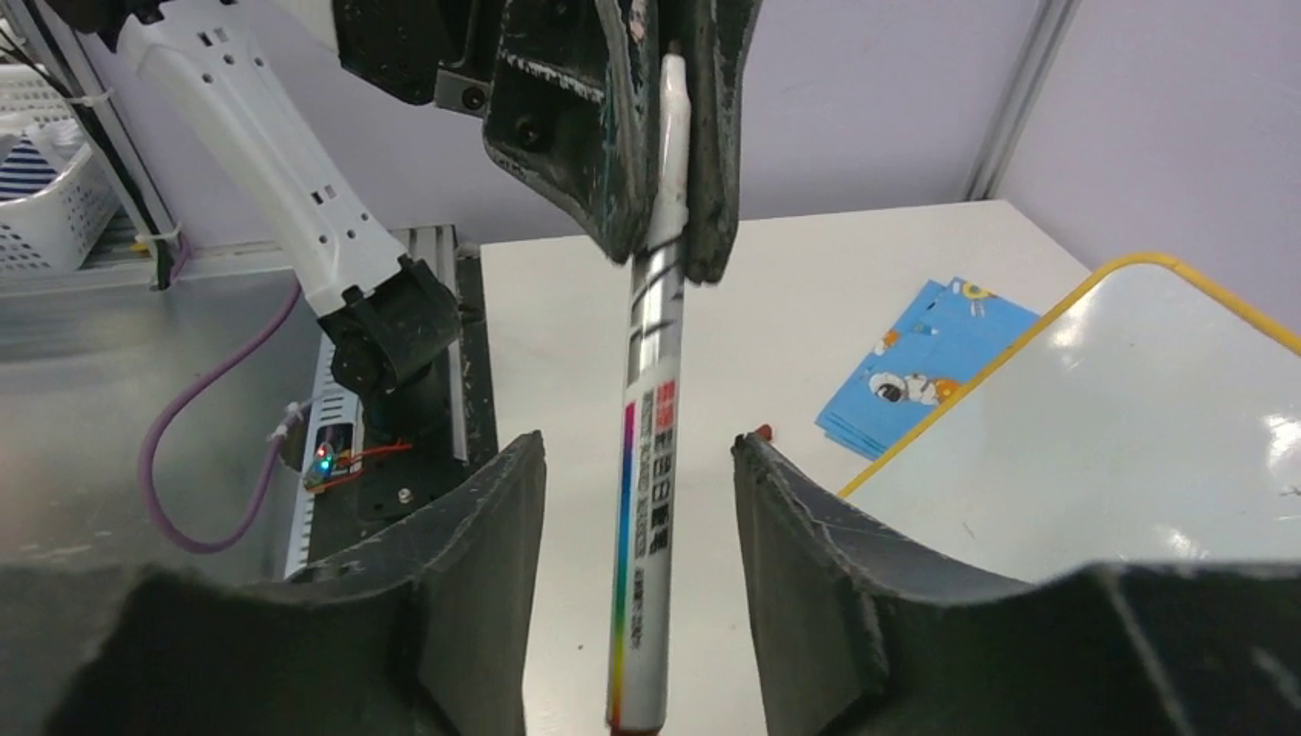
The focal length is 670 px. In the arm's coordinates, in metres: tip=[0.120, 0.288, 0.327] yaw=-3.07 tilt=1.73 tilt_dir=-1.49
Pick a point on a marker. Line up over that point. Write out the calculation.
Marker: at (643, 552)
Spot straight below the gripper: (640, 444)
Error right in the image ~ 0.000 m
Error up in the image ~ -0.037 m
Image right, in the arm's axes = (cos(yaw), sin(yaw)) = (cos(-3.07), sin(-3.07)) = (-0.997, -0.072)
Image up, in the arm's axes = (-sin(yaw), cos(yaw)) = (0.072, -0.997)
Move = error right * image right + error up * image up = 0.000 * (-0.997, -0.072) + (-0.037) * (0.072, -0.997) = (-0.003, 0.037) m
New position = tip + move = (0.120, 0.288) + (-0.003, 0.037) = (0.117, 0.325) m
Distance to move = sqrt((-0.003)**2 + 0.037**2) = 0.037 m
Lined up to begin with (within 0.02 m)? 0.037 >= 0.02, so no
